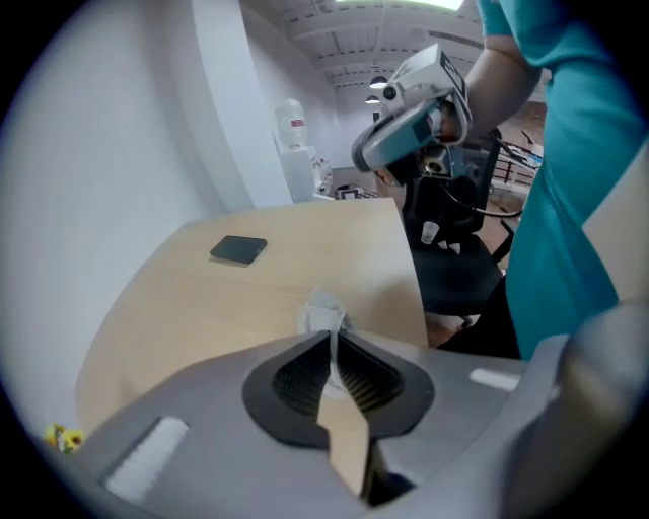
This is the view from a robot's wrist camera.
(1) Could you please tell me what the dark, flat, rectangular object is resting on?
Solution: It is resting on the light wooden table.
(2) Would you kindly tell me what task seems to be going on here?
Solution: The gripper seems to be handling a white, crumpled piece of tissue or cloth at the table.
(3) Estimate the distance between the camera and the black phone @ column 239, row 248. (in centimeters)
Solution: 33.0 centimeters
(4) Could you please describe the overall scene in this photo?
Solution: A gripper with dark, ribbed fingers is in the foreground, holding something white and crumpled, like a tissue or cloth, near a light wooden table. A dark, flat object that looks like a phone lies on the table, and a person in a teal top stands on the right beside a black chair, with a handheld device near their hand. The room has white walls, and a water cooler is visible in the background.
